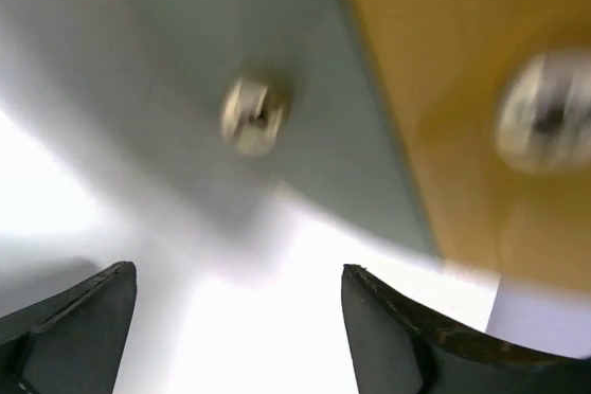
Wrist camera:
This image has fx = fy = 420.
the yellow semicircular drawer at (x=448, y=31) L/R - Right.
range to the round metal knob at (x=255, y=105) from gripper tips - 5.8 cm.
